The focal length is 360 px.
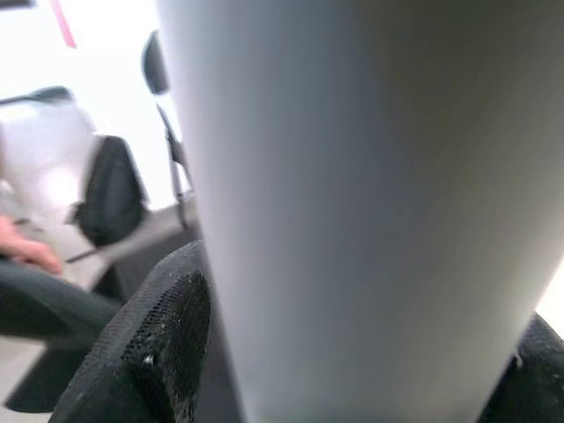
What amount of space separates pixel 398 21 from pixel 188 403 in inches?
2.87

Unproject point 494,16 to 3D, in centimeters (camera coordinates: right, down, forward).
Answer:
(2.1, -1.9, 3.6)

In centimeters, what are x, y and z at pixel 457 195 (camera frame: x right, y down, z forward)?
(2.1, -0.2, 4.4)

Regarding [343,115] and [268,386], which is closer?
[343,115]

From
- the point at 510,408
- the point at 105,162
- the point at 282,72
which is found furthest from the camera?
the point at 105,162

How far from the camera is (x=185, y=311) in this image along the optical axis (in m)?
0.068

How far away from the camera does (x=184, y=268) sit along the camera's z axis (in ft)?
0.242

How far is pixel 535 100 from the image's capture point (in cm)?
4.0

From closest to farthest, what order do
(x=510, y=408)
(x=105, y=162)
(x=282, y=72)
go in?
(x=282, y=72) → (x=510, y=408) → (x=105, y=162)

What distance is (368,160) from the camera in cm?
4.3

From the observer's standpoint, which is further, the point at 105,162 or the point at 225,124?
the point at 105,162

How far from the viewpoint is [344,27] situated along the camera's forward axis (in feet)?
0.121

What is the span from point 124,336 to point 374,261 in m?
0.044

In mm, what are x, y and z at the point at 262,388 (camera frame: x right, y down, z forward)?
(-4, 34, 67)

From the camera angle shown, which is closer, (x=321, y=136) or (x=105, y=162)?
(x=321, y=136)

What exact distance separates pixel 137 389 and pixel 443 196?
56 millimetres

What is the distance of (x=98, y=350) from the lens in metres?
0.060

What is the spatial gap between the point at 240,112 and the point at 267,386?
0.165 ft

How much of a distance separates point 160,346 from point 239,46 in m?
0.050

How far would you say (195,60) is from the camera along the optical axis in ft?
0.147

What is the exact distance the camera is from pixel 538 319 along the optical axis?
0.065 meters

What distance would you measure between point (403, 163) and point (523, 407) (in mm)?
50

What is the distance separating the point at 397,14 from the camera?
0.118 feet
